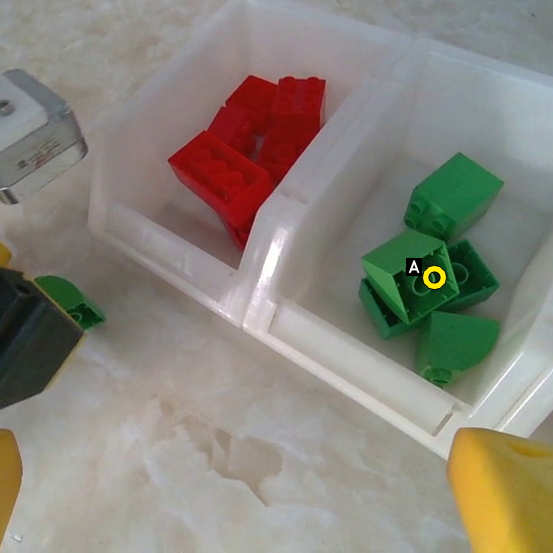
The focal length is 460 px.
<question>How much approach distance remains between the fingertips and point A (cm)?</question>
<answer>13.3cm</answer>
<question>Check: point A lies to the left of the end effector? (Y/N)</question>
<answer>N</answer>
